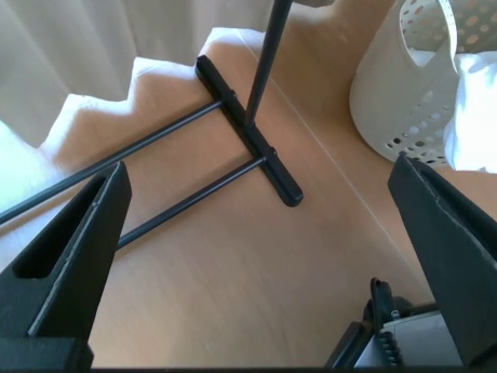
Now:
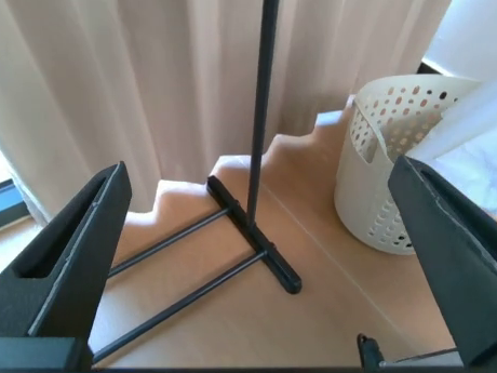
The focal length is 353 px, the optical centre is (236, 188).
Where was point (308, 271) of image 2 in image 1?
[311, 184]
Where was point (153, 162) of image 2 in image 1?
[127, 37]
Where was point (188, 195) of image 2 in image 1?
[172, 78]
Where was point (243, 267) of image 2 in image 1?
[237, 175]
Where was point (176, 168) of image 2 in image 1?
[157, 44]
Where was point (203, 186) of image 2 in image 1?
[191, 68]
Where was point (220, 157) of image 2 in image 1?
[213, 30]
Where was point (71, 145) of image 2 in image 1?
[2, 8]
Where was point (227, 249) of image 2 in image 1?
[219, 151]
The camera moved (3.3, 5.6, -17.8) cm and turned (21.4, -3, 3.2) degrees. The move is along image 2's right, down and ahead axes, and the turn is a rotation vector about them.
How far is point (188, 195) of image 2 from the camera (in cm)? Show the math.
Same point in image 1: (172, 78)
Lens distortion: small
Without the rotation = (172, 78) rotated by (-21.4, 3, -3.2) degrees = (191, 217)
Disparity in y = 217 - 195 = 22 px
Pixels from centre = 217 - 188 = 29 px
Depth = (focal length * move down - pixels from centre * move ahead) / disparity = (353 * 5.6 - 29 * (-17.8)) / 22 = (1976.8 - (-516.2)) / 22 = 2493 / 22 = 113.3 cm
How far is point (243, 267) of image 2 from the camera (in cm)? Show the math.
Same point in image 1: (237, 175)
Lens distortion: small
Without the rotation = (237, 175) rotated by (-21.4, 3, -3.2) degrees = (259, 311)
Disparity in y = 311 - 267 = 44 px
Pixels from centre = 311 - 188 = 123 px
Depth = (focal length * move down - pixels from centre * move ahead) / disparity = (353 * 5.6 - 123 * (-17.8)) / 44 = (1976.8 - (-2189.4)) / 44 = 4166.2 / 44 = 94.7 cm
